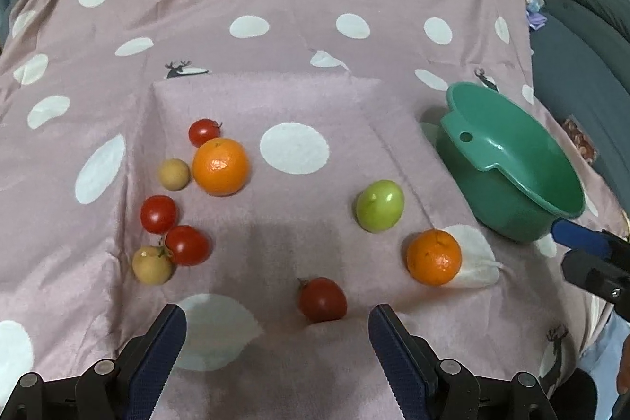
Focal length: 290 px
> After a horizontal flip of the picture, which one should I tell a viewer is the leftmost, the orange fruit at 219,163 or the green apple?
the green apple
> Suppose a camera move to centre the orange fruit at 219,163 is too large. Which side of centre will the orange fruit at 219,163 end up on, left or right?
right
> If a scanner bar swept this photo starting at its right side, which would it pass over later, the dark red tomato at 188,245 or the green apple?
the dark red tomato
